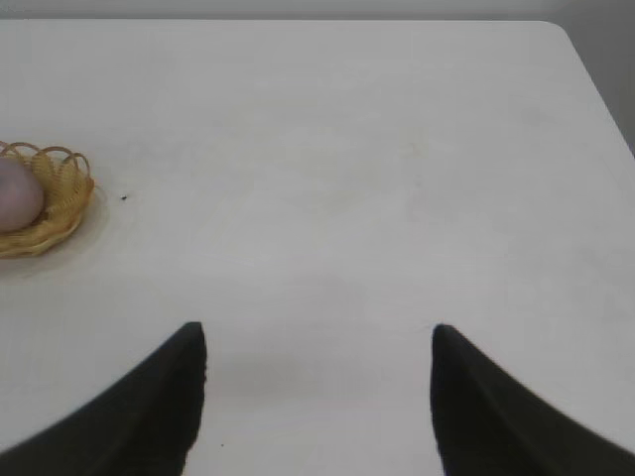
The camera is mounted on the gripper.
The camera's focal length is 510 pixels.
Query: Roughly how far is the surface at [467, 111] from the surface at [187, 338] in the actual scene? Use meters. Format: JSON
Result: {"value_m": 0.490}
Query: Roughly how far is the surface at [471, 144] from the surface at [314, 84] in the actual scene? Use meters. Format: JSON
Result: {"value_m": 0.186}
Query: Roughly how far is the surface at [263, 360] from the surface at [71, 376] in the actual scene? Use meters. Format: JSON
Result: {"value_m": 0.130}
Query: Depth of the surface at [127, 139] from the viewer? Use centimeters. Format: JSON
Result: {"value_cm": 50.8}
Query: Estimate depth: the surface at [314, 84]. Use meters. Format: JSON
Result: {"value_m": 0.569}
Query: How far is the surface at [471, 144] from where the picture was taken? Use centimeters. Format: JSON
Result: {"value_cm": 50.6}
